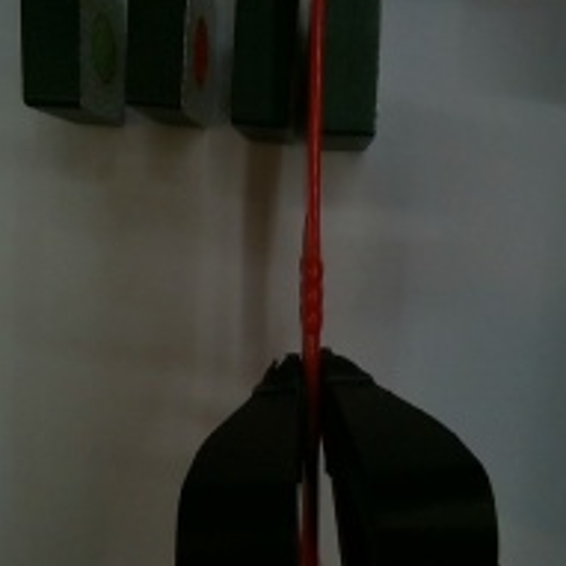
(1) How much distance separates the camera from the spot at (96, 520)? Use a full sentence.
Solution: The spot at (96, 520) has a depth from the camera of 210 millimeters.
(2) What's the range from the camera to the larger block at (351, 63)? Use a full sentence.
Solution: The distance from the camera to the larger block at (351, 63) is 151 millimeters.
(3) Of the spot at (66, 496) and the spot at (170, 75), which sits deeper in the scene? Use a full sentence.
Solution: Of the spot at (66, 496) and the spot at (170, 75), the one with the larger depth is the spot at (66, 496).
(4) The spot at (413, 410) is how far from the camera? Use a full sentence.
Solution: The estimated depth of the spot at (413, 410) from the camera is 90 millimeters.
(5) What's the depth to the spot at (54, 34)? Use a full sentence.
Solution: The spot at (54, 34) is at a depth of 158 millimeters.
